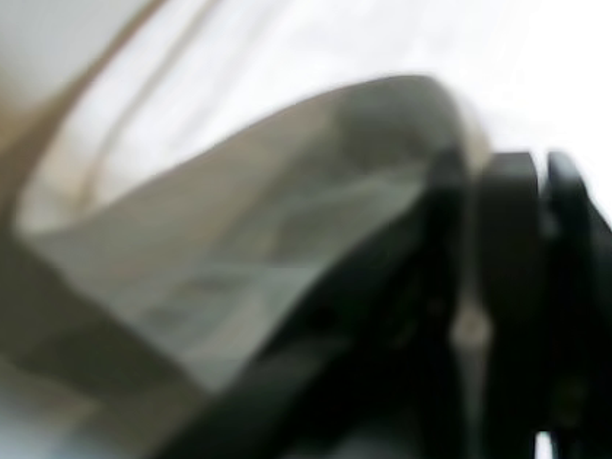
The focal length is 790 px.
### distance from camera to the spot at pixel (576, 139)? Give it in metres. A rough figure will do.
Estimated at 0.28 m.

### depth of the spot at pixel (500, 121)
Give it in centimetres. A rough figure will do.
Roughly 25 cm from the viewpoint.

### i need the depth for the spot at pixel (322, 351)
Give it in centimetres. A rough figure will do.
Approximately 8 cm.

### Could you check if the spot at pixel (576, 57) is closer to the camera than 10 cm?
no

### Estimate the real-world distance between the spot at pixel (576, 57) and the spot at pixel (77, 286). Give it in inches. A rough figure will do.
About 8 in.

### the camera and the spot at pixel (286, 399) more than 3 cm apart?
yes

